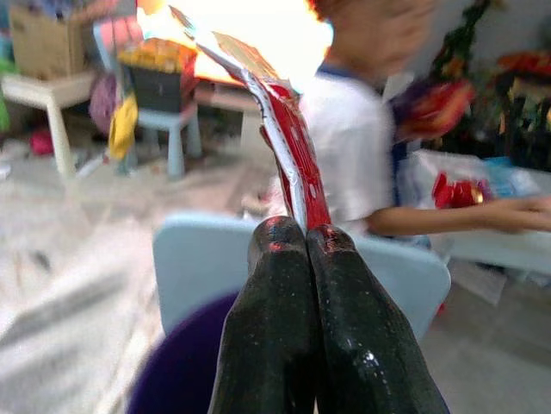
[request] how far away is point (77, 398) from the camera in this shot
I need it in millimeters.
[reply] ~820 mm
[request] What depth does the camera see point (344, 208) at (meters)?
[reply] ~0.519 m
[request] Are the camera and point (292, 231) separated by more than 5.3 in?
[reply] no
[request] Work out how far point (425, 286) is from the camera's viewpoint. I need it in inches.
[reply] ~17.3 in
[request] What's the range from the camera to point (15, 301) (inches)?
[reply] ~39.2 in
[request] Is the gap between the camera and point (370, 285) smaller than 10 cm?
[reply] yes
